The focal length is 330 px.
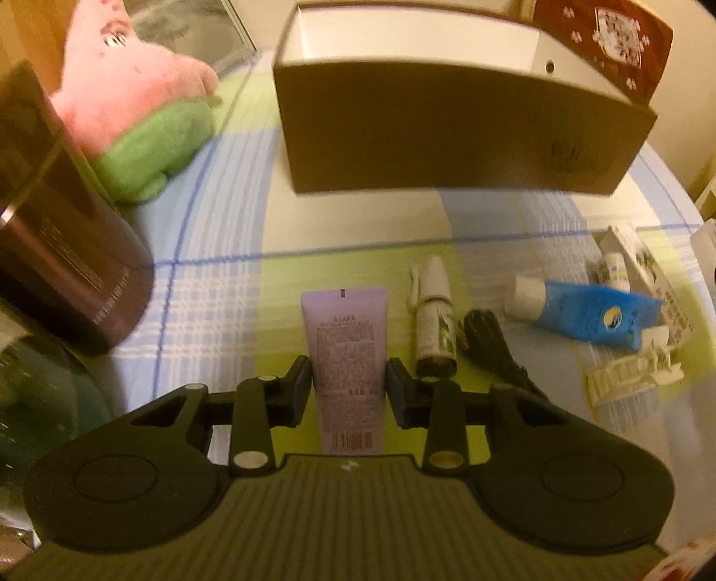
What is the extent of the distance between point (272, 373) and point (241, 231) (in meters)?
0.119

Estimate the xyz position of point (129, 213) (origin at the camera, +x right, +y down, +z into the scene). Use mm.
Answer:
(-213, -68, 268)

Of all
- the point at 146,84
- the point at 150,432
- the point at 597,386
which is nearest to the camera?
the point at 150,432

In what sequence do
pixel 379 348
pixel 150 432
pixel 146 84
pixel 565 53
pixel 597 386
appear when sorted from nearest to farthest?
pixel 150 432, pixel 379 348, pixel 597 386, pixel 146 84, pixel 565 53

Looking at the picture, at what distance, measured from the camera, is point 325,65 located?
0.172m

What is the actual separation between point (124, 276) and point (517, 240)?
297mm

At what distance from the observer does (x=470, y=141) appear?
0.227m

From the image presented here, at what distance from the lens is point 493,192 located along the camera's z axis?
0.900 feet

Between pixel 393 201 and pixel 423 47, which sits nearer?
pixel 393 201

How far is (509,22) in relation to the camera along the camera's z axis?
30.7 cm

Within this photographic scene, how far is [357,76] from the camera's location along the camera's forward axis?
18.0cm

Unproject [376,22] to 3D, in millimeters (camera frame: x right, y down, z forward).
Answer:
(34, -328, 324)

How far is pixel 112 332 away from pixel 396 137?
0.248 metres

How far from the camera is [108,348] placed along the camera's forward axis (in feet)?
0.646

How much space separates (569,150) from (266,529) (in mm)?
320

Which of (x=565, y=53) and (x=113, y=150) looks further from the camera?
(x=565, y=53)

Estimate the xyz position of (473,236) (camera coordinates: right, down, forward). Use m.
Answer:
(0.098, -0.038, 0.250)

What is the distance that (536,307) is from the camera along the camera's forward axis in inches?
7.63

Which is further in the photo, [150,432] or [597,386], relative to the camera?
[597,386]

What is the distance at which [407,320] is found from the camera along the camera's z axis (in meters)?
0.215

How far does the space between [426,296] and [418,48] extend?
1.178 ft

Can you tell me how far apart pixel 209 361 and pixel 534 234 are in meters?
0.270

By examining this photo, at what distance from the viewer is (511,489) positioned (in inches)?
1.87
